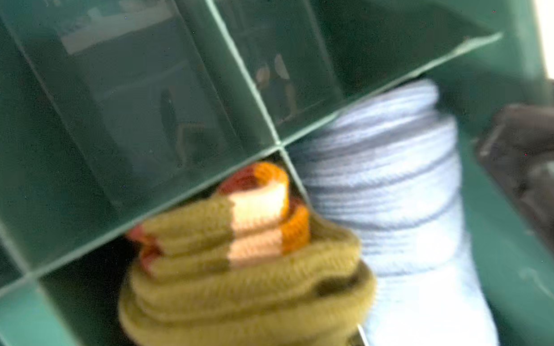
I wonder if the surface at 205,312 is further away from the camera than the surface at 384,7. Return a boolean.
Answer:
false
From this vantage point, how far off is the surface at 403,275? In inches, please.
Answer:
3.1
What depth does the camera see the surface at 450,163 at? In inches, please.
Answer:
3.1
